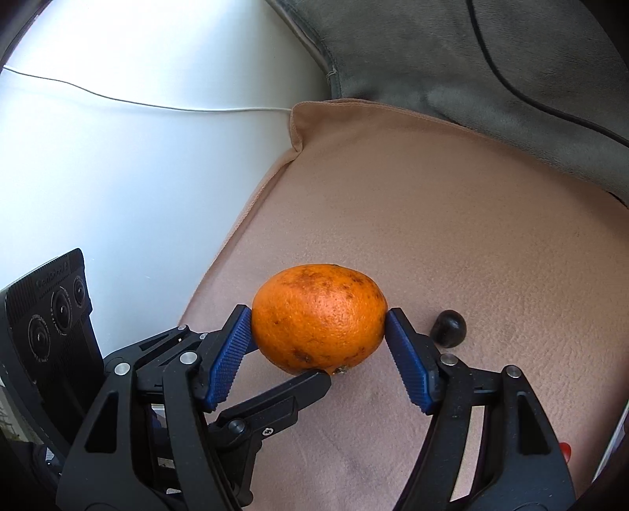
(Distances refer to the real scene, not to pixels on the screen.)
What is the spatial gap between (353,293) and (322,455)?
152 mm

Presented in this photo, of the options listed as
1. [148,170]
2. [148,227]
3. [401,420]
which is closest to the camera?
[401,420]

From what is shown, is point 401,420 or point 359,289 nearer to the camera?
point 359,289

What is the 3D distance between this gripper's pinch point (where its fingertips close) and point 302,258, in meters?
0.10

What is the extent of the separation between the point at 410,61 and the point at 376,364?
251 millimetres

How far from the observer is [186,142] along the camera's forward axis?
0.20 m

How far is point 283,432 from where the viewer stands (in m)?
0.17

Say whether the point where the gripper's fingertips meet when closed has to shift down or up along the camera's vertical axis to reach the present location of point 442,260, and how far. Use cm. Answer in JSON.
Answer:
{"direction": "up", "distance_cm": 2.8}

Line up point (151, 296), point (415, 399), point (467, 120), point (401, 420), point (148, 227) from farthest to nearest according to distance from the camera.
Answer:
1. point (151, 296)
2. point (148, 227)
3. point (467, 120)
4. point (401, 420)
5. point (415, 399)

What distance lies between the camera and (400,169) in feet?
0.65

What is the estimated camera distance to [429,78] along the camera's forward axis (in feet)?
0.53

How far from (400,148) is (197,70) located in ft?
0.69

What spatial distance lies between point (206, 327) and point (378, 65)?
34.3 cm

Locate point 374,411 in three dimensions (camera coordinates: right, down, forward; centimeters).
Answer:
(4.3, 11.6, 14.1)

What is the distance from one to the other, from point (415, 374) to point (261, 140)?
26.5 centimetres

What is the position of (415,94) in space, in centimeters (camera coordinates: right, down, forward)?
(9.9, -15.1, 18.9)

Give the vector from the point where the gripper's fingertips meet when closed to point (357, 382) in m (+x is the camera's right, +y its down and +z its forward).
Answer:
(0.030, 0.062, 0.028)

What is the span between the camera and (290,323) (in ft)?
0.32

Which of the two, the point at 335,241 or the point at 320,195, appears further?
the point at 320,195

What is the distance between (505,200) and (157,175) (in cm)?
30.8

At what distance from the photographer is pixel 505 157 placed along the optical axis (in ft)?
0.48

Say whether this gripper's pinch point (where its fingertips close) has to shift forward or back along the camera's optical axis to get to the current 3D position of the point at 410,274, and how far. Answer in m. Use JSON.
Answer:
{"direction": "forward", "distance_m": 0.038}

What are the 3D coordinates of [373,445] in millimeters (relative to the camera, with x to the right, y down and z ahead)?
(42, 143, 129)

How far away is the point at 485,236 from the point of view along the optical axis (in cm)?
14.4

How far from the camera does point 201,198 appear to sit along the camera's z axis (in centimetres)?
24.1

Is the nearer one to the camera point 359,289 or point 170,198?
point 359,289

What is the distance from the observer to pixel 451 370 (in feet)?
0.21
